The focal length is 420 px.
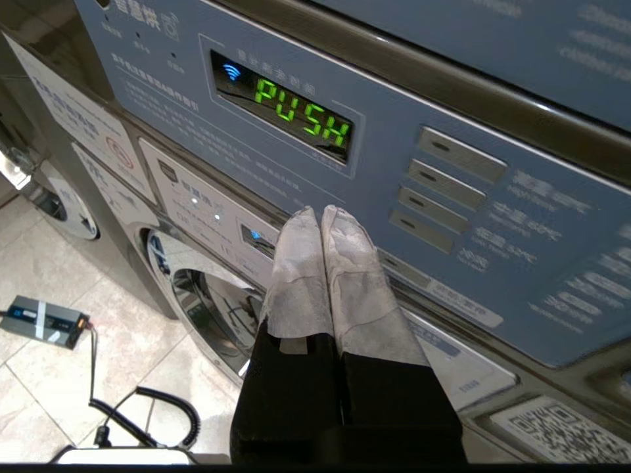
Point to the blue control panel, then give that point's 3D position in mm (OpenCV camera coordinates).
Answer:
(519, 217), at (62, -6, 137)

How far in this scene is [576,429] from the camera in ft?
0.747

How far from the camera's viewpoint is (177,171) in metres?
0.283

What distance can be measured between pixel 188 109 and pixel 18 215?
4.918 feet

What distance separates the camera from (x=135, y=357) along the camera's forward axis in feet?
3.798

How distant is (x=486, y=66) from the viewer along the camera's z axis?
0.350 ft

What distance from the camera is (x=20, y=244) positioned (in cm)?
131.9

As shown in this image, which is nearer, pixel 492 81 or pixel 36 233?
pixel 492 81

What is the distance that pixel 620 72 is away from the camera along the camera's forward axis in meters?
0.092

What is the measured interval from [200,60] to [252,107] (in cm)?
2.9

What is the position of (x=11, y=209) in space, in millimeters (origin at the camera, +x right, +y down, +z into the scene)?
(-1043, -92, 1383)

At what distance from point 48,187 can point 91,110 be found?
0.650 m

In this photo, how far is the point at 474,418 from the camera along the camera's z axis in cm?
29.6

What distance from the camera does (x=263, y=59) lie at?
0.150m

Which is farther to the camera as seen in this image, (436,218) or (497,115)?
(436,218)

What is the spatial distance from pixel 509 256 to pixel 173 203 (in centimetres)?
26.4

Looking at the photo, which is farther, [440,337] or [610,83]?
[440,337]

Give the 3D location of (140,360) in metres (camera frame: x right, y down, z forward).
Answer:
(-0.487, 0.343, 1.154)
